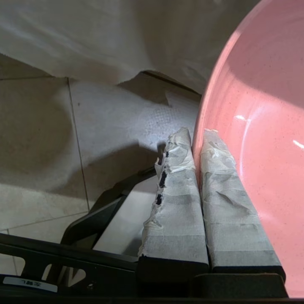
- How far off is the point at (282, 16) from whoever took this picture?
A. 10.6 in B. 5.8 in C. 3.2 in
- B. 5.8 in
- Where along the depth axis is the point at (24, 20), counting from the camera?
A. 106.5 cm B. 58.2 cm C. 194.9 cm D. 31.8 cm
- D. 31.8 cm
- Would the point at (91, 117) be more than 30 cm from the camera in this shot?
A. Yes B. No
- A. Yes
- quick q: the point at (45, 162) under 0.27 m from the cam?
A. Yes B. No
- B. No
